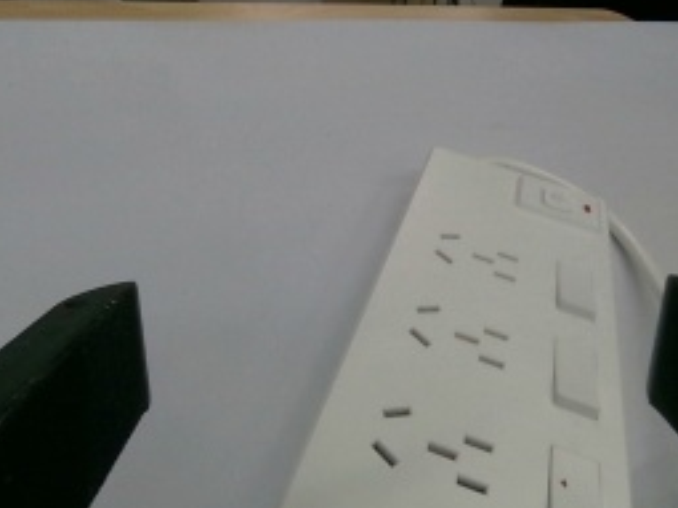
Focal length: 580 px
Query: Is the separation between the power strip seen at x=485, y=376 and the camera under 82 millimeters? Yes or no?
Result: no
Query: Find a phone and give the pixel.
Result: I can't find the phone in this picture.
Query: how far away is the spot at pixel x=253, y=235 from the camera in this shot
Result: about 244 millimeters
